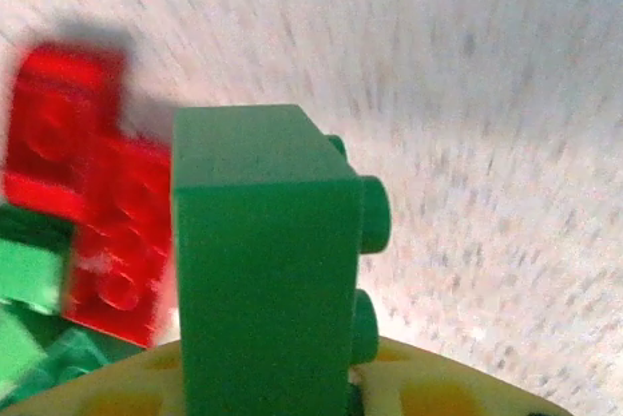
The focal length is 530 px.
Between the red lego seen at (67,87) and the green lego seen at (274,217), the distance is 131 mm.
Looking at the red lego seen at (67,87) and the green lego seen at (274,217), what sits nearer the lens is the green lego.
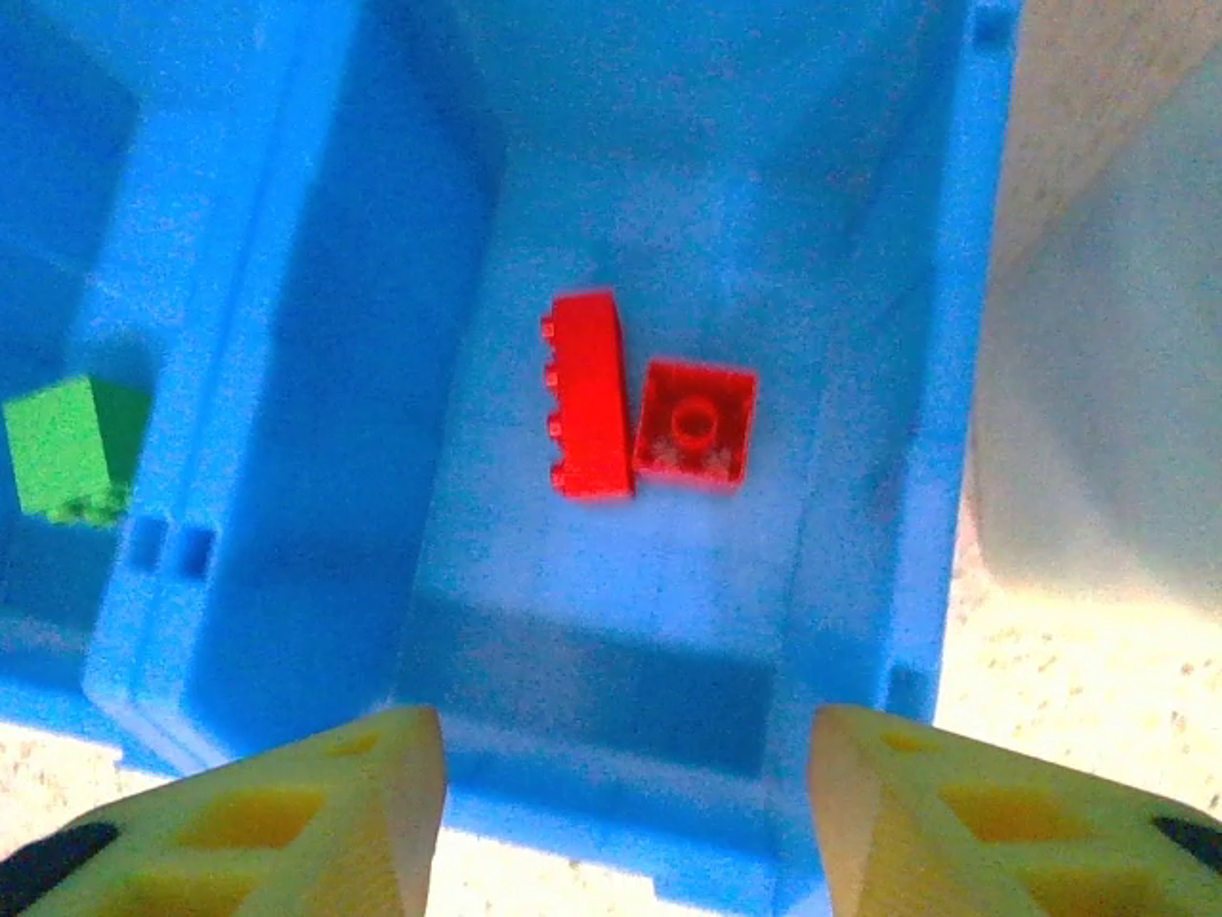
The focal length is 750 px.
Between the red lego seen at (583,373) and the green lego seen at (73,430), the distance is 168 mm.
